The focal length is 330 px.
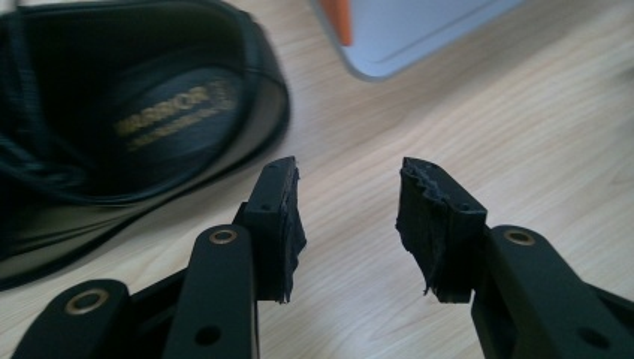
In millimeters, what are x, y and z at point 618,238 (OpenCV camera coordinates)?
(250, 49, 268)

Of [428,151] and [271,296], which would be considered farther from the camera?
[428,151]

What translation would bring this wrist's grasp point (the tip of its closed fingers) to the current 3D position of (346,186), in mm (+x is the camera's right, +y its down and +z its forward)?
(11, 3, 118)

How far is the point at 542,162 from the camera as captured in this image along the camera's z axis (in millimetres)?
256

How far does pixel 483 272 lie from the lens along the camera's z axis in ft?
0.24

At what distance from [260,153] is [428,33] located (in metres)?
0.15

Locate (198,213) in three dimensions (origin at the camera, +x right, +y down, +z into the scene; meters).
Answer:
(-0.078, 0.022, 0.212)

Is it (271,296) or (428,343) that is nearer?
(271,296)

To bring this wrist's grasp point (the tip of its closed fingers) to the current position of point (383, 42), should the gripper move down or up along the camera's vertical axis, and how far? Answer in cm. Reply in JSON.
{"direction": "up", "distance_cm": 9.8}

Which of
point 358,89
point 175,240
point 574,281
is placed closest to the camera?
point 574,281

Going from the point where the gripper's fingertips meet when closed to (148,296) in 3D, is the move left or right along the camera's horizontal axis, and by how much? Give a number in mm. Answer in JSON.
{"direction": "left", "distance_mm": 43}

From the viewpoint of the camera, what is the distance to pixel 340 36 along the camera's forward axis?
213mm

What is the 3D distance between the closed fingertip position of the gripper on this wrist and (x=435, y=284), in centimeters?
4.3

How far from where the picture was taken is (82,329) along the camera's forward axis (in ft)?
0.16

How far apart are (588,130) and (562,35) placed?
81mm

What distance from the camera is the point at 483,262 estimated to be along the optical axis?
73mm

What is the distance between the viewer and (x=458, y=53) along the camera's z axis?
0.804 feet

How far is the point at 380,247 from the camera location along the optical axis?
23.3cm

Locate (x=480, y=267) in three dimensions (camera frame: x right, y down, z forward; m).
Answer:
(0.038, 0.020, 0.075)

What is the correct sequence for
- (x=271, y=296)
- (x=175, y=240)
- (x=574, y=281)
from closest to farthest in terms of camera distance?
(x=574, y=281), (x=271, y=296), (x=175, y=240)

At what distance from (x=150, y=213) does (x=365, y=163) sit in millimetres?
148

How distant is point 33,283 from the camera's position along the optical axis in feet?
0.65

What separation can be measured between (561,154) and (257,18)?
0.841 ft

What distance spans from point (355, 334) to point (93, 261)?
180 millimetres

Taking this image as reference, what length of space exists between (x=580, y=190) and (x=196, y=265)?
310 mm

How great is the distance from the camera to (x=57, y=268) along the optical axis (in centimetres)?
19.9

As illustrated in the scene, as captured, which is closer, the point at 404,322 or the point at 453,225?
the point at 453,225
